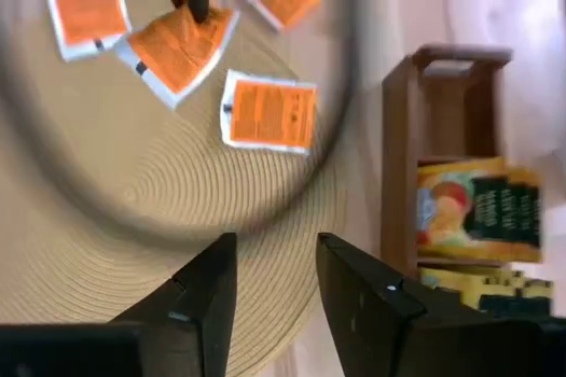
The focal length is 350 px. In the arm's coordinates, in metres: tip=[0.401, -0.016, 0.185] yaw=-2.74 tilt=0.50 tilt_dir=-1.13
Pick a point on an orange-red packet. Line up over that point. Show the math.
Orange-red packet: at (91, 21)
Where the gripper would land: (266, 245)
Error right in the picture ≈ -0.160 m
Error up in the picture ≈ 0.199 m
Picture right, in the arm's axes = (cos(yaw), sin(yaw)) = (cos(-2.74), sin(-2.74)) = (-0.920, -0.391)
Picture up, in the arm's axes = (-sin(yaw), cos(yaw)) = (0.391, -0.920)
Move = error right * picture right + error up * picture up = -0.160 * (-0.920, -0.391) + 0.199 * (0.391, -0.920) = (0.225, -0.121) m
New position = tip + move = (0.401, -0.016) + (0.225, -0.121) = (0.626, -0.137) m
Distance to move = sqrt(0.225^2 + (-0.121)^2) = 0.255 m
Already lined up (within 0.02 m)? 0.255 >= 0.02, so no
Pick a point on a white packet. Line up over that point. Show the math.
White packet: at (277, 128)
Where the gripper would land: (266, 245)
Error right in the picture ≈ 0.009 m
Error up in the picture ≈ 0.101 m
Picture right, in the arm's axes = (cos(yaw), sin(yaw)) = (cos(-2.74), sin(-2.74)) = (-0.920, -0.391)
Picture up, in the arm's axes = (-sin(yaw), cos(yaw)) = (0.391, -0.920)
Move = error right * picture right + error up * picture up = 0.009 * (-0.920, -0.391) + 0.101 * (0.391, -0.920) = (0.031, -0.096) m
New position = tip + move = (0.401, -0.016) + (0.031, -0.096) = (0.432, -0.112) m
Distance to move = sqrt(0.031^2 + (-0.096)^2) = 0.101 m
Already lined up (within 0.02 m)? 0.101 >= 0.02, so no
